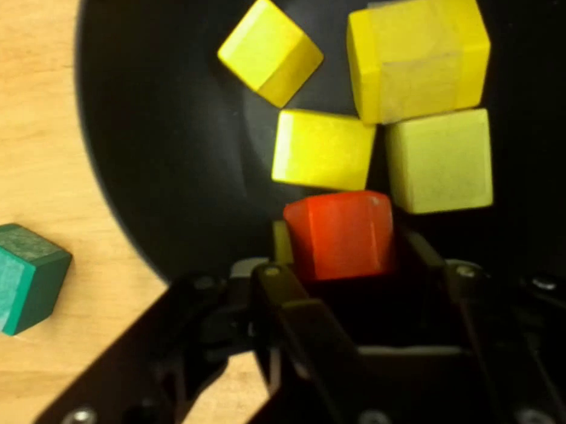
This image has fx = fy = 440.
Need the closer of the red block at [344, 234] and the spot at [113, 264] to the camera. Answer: the red block at [344, 234]
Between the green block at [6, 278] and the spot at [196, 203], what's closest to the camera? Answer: the spot at [196, 203]
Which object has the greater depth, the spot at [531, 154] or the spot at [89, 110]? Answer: the spot at [531, 154]
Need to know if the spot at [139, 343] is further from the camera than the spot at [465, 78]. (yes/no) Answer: no
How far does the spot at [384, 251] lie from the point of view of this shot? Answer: approximately 0.151 m
